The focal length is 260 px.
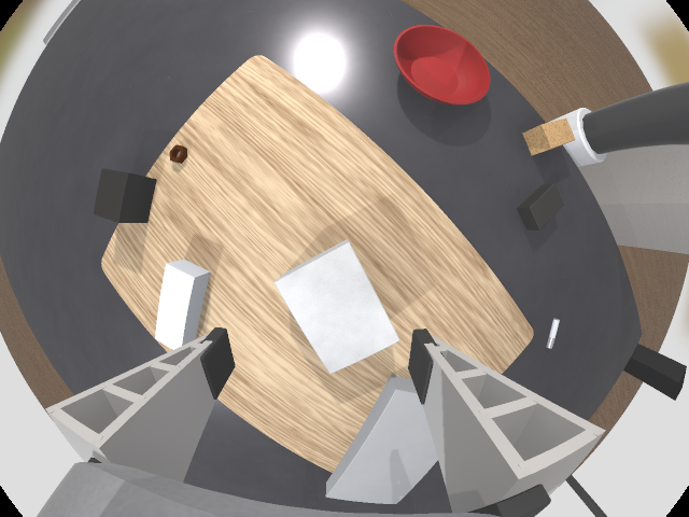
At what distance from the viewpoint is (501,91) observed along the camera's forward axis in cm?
24.0

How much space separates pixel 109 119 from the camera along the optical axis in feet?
0.74

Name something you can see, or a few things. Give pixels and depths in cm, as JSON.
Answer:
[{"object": "block", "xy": [180, 303], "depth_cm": 22.3}, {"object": "nut", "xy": [176, 152], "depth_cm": 23.4}, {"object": "bowl", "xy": [441, 65], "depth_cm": 23.2}, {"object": "box", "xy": [337, 307], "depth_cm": 20.8}]

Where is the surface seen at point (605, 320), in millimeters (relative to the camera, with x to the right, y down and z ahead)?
(482, 114, 287)

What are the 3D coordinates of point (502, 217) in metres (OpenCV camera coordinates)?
(0.185, -0.049, 0.260)

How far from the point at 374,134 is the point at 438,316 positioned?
8.23 inches

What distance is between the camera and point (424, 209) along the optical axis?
0.833ft

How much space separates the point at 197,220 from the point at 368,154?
197 millimetres

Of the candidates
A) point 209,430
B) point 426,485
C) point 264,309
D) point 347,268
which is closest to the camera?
point 347,268

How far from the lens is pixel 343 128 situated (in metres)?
0.24

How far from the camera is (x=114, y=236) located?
24.6 centimetres

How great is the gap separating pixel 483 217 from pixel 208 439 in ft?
1.62

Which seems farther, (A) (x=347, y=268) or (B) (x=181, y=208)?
(B) (x=181, y=208)

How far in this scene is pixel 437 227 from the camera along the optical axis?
25.7 centimetres

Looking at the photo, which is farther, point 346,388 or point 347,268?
point 346,388

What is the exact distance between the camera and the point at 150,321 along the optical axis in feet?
0.85

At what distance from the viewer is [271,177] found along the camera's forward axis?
0.25 metres

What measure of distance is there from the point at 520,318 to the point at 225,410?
1.352 feet
